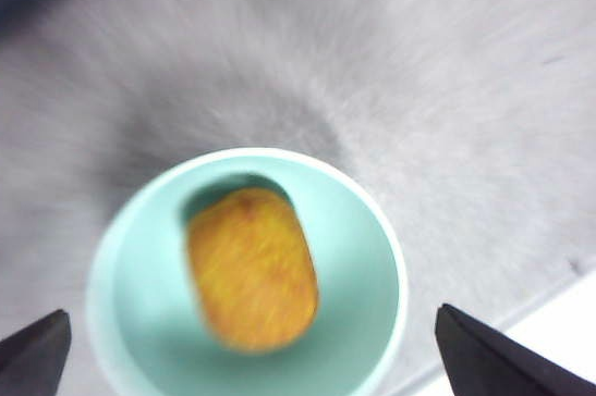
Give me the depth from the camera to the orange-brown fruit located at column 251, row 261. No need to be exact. Roughly 20 centimeters
